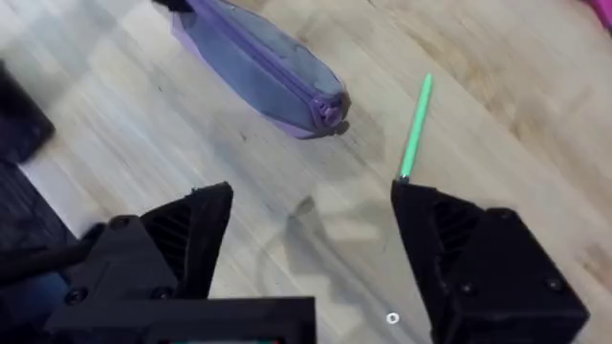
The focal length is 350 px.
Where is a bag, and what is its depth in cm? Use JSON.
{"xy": [259, 61], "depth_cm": 31.1}
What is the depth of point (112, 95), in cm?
43.2
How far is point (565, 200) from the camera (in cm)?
35.5
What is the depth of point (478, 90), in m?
0.372
